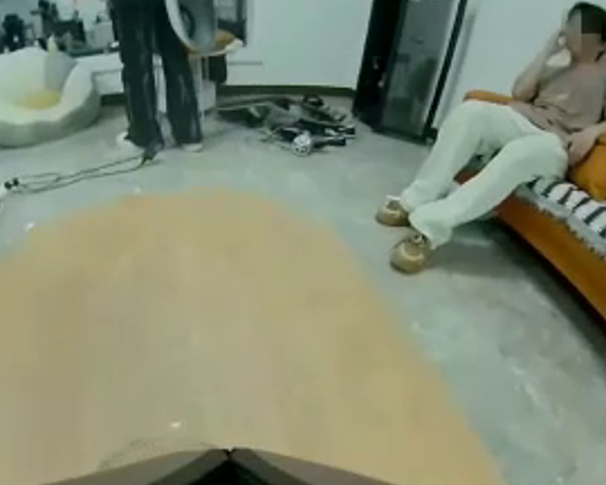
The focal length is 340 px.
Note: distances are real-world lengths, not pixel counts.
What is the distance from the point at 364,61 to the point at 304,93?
705 millimetres

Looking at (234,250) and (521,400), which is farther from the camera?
(521,400)

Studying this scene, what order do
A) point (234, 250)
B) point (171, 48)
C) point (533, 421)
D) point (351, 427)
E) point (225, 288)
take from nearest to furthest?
point (351, 427) → point (225, 288) → point (234, 250) → point (533, 421) → point (171, 48)

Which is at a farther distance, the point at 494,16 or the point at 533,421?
the point at 494,16

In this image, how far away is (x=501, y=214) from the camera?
1.25 m

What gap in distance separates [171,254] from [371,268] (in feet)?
2.84

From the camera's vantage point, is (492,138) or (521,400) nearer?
(521,400)

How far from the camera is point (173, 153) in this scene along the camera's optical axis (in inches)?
66.17

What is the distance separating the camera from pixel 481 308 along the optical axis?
3.483 ft

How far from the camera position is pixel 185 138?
5.503 feet

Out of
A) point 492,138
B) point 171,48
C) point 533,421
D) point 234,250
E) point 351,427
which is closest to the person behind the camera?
point 351,427

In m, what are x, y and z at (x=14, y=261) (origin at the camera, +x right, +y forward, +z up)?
(-0.354, 0.325, -0.016)

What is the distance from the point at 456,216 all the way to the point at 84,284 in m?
1.10

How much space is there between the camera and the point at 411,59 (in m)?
2.03

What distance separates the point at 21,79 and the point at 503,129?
8.955ft

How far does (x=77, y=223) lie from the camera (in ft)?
1.32

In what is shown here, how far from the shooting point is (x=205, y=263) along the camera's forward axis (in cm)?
37.1

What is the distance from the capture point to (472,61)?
1898mm

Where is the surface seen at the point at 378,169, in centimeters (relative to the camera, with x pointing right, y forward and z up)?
(40.0, 181.5, 38.5)

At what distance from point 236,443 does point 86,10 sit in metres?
3.19

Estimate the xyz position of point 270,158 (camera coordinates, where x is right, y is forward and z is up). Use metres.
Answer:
(-0.160, 1.747, 0.438)

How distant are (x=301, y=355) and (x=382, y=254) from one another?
969mm

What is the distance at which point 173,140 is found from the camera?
68.85 inches
